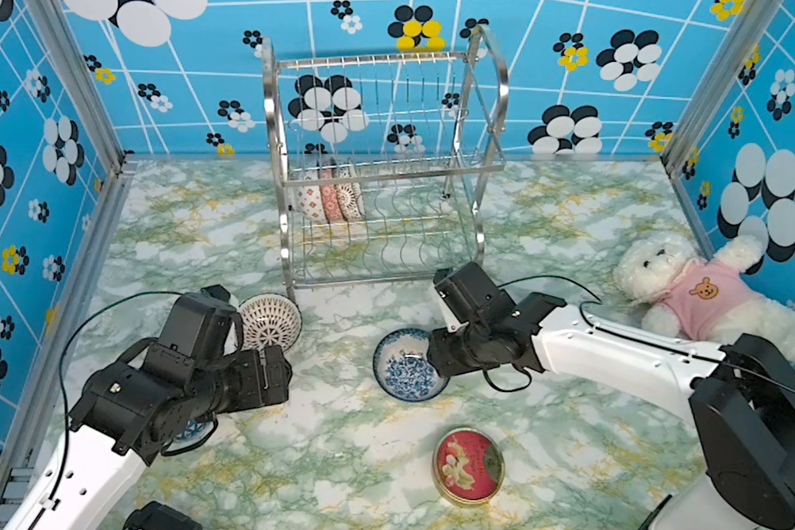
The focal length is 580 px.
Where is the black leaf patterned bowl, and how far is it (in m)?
(333, 212), 1.002 m
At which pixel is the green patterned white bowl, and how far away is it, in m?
(309, 196), 0.988 m
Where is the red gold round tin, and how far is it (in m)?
(469, 466), 0.806 m
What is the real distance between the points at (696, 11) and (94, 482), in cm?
110.8
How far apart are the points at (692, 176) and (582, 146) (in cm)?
22.5
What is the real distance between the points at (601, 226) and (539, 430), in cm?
43.0
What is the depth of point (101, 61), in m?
1.08
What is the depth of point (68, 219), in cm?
112.4
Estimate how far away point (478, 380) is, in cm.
92.4
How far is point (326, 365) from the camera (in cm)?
94.0
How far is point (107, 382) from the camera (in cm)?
51.2
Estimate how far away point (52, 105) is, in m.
1.05
